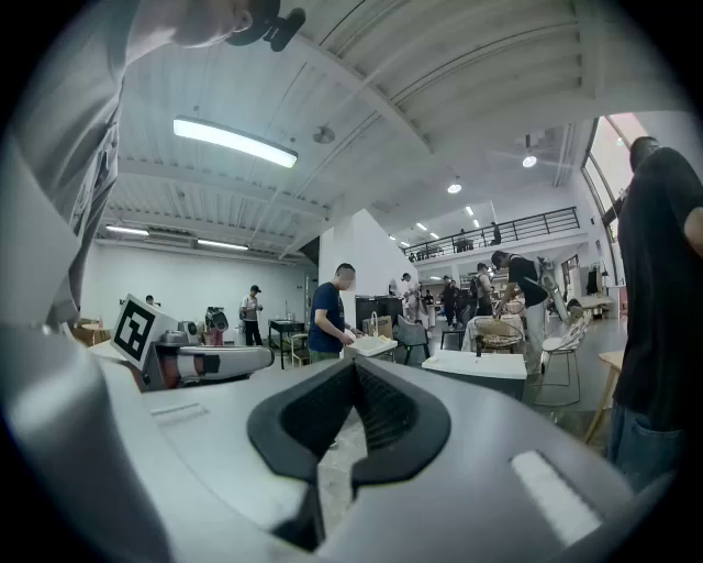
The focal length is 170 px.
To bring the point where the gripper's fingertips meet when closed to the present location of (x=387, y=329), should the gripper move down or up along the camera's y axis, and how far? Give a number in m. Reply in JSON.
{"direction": "down", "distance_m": 0.796}

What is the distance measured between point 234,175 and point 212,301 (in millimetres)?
3752

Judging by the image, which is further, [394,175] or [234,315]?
[234,315]

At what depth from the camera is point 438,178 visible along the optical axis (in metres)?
5.346

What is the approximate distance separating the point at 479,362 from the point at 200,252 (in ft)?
19.611

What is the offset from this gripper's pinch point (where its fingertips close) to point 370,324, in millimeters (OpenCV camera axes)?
(251, 657, 2351)

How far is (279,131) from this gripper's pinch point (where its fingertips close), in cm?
199.6

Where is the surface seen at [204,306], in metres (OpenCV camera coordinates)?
(-4.119, 0.774, 3.624)

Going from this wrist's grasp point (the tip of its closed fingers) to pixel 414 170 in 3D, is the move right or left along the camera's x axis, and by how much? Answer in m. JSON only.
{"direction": "right", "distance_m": 0.672}

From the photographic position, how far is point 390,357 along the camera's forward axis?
1758 millimetres

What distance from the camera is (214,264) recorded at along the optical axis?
390.7 cm

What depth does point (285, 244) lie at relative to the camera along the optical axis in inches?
154.06

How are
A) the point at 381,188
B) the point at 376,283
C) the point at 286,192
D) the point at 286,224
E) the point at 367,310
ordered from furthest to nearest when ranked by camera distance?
the point at 376,283, the point at 286,224, the point at 367,310, the point at 286,192, the point at 381,188

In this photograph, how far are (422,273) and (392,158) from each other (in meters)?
5.779

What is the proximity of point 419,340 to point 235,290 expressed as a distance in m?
4.858

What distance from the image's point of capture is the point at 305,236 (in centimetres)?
335.8

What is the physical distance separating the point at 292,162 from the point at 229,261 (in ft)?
13.952

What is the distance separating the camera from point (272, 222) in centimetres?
313.6

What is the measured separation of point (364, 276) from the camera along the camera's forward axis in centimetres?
359.8

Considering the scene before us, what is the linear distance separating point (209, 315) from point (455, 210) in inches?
388.68

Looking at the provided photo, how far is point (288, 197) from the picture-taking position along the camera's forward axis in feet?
7.534

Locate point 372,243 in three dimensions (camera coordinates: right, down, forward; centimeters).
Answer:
(45.6, -86.4, 407.8)

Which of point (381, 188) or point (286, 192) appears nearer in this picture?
point (381, 188)

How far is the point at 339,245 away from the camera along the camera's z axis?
7.990 feet

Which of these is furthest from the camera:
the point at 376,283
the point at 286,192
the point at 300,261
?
the point at 300,261

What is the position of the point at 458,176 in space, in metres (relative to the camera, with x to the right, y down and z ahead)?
(3.856, -3.773, 5.008)

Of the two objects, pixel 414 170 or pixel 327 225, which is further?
pixel 327 225
